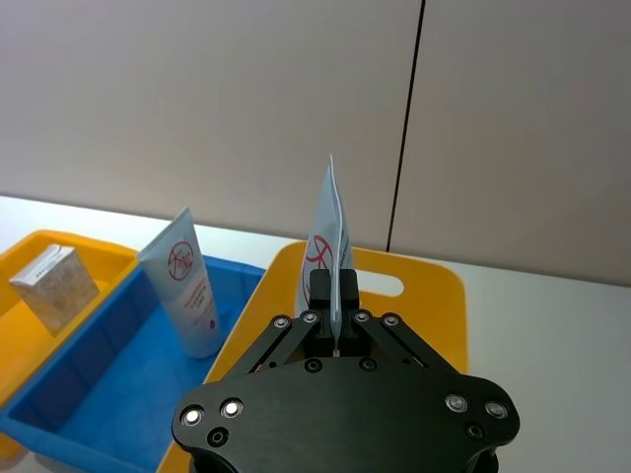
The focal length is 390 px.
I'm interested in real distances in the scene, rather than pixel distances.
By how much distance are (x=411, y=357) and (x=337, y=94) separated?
1.271 feet

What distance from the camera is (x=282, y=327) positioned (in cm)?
15.0

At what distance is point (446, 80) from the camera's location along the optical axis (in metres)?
0.423

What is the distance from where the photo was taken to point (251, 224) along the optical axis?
63.8 cm

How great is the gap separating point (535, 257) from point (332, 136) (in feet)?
1.098

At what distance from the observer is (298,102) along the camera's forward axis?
48.0 centimetres

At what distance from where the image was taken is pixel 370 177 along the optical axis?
52.9 cm

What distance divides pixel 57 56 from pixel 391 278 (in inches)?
21.53

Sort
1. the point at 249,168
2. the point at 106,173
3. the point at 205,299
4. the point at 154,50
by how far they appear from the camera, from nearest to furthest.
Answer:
1. the point at 205,299
2. the point at 154,50
3. the point at 249,168
4. the point at 106,173

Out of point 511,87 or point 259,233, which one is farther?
point 259,233

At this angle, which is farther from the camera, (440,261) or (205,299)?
(440,261)

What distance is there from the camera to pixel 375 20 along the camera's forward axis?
40.2 centimetres

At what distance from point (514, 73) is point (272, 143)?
0.980ft

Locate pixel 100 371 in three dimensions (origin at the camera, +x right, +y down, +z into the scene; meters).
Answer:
(-0.243, 0.154, 0.429)

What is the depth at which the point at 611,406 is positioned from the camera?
0.415 meters

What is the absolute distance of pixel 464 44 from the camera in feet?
1.305

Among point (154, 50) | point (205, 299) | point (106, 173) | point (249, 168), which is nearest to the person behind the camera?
point (205, 299)

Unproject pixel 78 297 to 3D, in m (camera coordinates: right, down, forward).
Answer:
(-0.287, 0.075, 0.461)

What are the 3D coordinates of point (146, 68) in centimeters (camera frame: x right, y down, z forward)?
(-22.1, -21.5, 49.6)

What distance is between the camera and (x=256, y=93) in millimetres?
484

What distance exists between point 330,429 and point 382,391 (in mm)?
19

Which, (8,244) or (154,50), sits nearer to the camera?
(154,50)

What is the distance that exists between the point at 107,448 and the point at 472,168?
19.95 inches
